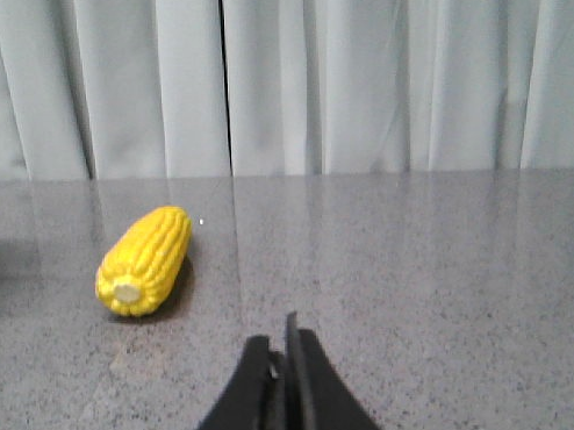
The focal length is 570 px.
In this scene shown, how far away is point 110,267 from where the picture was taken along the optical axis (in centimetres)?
37.7

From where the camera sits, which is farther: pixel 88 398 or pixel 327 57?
pixel 327 57

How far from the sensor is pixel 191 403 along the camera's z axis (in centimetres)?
30.0

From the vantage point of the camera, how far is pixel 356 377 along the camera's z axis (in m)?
0.318

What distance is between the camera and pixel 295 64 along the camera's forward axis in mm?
740

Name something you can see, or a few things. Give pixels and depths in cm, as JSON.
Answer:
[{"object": "corn", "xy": [144, 259], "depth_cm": 38.1}]

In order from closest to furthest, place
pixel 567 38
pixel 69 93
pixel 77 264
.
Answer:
pixel 77 264, pixel 567 38, pixel 69 93

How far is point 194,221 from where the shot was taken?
60.2cm

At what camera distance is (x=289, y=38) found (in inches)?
28.73

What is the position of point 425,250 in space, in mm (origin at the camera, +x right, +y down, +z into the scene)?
(121, 31, 501)

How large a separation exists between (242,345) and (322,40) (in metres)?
0.489

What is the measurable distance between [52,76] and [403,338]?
60.1 cm

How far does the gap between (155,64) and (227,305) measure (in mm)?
456

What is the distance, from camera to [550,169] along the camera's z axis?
768mm

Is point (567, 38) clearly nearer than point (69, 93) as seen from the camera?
Yes

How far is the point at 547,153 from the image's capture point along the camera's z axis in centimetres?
76.8

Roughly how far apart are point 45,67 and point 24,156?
0.127m

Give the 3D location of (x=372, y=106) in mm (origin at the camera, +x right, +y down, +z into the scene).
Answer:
(112, -142, 754)
